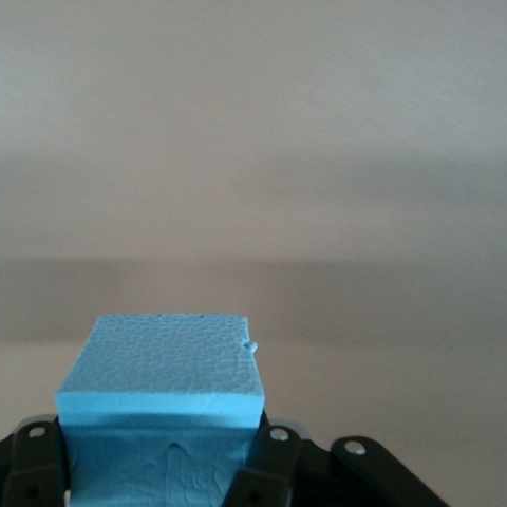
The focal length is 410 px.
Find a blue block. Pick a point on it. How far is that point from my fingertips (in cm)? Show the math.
Where the fingertips would meet: at (168, 412), depth ≈ 16.4 cm
Blue block: at (160, 400), depth ≈ 11.3 cm
Forward = object depth - fingertip depth = 11.3 - 16.4 = -5.1 cm
Right of the fingertips ≈ 0.1 cm
Down from the fingertips ≈ -2.3 cm
Total distance = sqrt(forward^2 + right^2 + down^2) = sqrt((-5.1)^2 + 0.1^2 + (-2.3)^2) = 5.6 cm
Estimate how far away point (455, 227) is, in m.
0.282
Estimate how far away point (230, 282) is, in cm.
29.8
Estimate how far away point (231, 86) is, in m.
0.260
